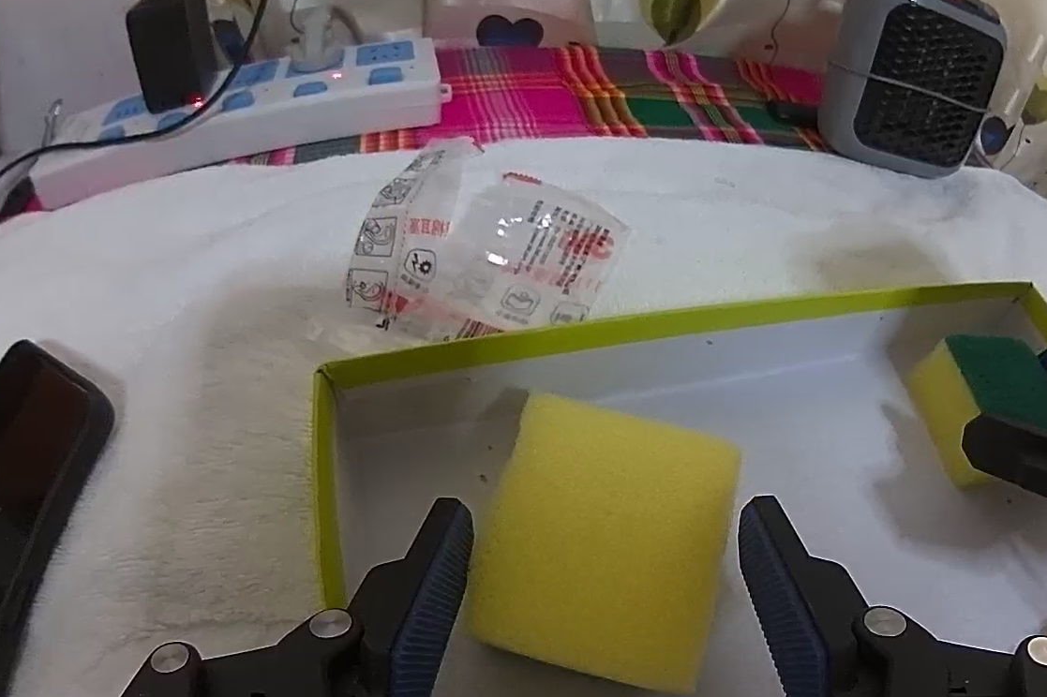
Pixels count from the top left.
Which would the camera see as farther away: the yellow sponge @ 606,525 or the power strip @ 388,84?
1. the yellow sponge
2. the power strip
2
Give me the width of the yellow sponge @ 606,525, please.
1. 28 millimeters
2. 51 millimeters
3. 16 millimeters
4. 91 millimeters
2
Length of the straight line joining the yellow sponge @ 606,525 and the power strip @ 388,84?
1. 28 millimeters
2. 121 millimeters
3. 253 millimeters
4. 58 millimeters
3
